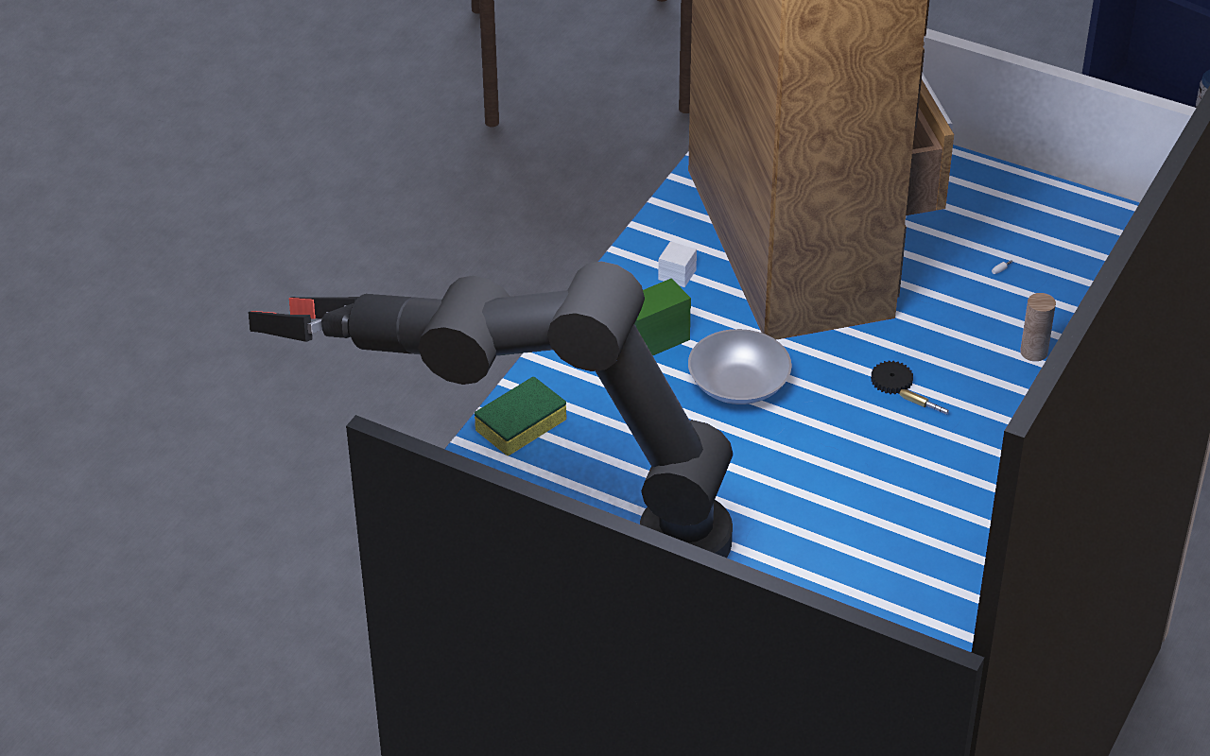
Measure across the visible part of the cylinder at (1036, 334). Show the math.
Real size ≈ 8.9 cm
Edges: (1032, 360), (1043, 292)
Size in the image = √((1043 − 1032)² + (360 − 292)²) = 69 px
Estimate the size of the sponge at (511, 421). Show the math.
Real size ≈ 10.4 cm
Edges: (485, 438), (556, 393)
Size in the image = √((556 − 485)² + (438 − 393)²) = 84 px
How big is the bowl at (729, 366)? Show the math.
Real size ≈ 12.6 cm
Edges: (688, 366), (790, 366)
Size in the image = 790 − 688 = 102 px
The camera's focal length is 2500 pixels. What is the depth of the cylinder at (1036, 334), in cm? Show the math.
Depth = focal length × real size / size in the image = 2500 × 8.9 / 69 = 322.5 cm
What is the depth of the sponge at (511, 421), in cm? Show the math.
Depth = focal length × real size / size in the image = 2500 × 10.4 / 84 = 309.5 cm
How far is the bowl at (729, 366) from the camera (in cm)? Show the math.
Depth = focal length × real size / size in the image = 2500 × 12.6 / 102 = 308.8 cm
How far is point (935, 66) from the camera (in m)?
3.401
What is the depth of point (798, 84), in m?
2.876
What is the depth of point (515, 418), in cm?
300.3
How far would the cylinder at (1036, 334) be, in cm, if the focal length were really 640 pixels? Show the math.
Depth = focal length × real size / size in the image = 640 × 8.9 / 69 = 82.6 cm
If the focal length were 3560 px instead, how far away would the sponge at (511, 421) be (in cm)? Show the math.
Depth = focal length × real size / size in the image = 3560 × 10.4 / 84 = 440.8 cm
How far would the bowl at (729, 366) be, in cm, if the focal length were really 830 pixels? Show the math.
Depth = focal length × real size / size in the image = 830 × 12.6 / 102 = 102.5 cm
